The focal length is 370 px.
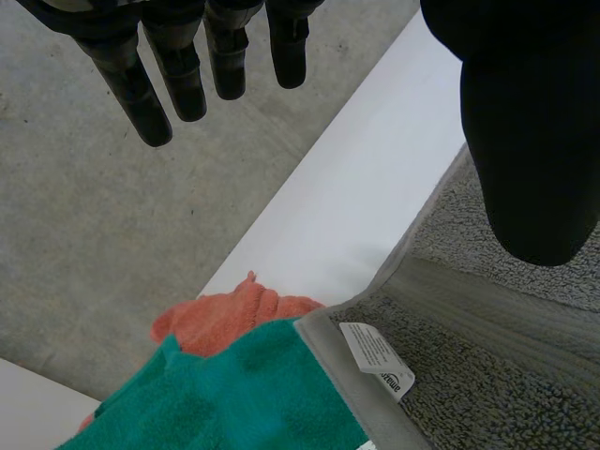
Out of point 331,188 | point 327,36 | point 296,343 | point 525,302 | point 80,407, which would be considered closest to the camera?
point 525,302

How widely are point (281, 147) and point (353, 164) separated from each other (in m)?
0.241

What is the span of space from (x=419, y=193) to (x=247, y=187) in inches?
16.08

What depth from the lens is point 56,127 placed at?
1.836 feet

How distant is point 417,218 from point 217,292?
392 mm

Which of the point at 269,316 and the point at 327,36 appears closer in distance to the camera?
the point at 269,316

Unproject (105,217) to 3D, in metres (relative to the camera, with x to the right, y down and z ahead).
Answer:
(-0.322, -0.018, 0.603)

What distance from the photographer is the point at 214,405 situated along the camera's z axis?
0.269 metres

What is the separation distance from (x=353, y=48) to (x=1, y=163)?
24.76 inches

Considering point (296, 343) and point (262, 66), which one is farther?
point (262, 66)

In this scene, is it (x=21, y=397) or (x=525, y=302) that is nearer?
(x=525, y=302)

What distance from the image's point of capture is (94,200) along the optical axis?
0.593 metres

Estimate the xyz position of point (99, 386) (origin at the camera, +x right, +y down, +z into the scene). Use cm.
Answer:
(-35.3, 27.9, 64.1)

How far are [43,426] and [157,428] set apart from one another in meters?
0.362

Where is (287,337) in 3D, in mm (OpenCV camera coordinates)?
(-10, 84, 281)

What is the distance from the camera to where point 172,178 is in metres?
0.632

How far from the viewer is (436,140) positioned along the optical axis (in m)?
0.367

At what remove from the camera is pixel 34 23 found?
1.744 feet

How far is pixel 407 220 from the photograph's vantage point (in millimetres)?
321

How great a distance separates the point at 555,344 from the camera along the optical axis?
0.138 m

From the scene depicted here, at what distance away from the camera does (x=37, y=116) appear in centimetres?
54.9

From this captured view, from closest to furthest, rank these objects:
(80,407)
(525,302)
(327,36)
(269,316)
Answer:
1. (525,302)
2. (269,316)
3. (80,407)
4. (327,36)

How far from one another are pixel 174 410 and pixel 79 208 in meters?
0.438
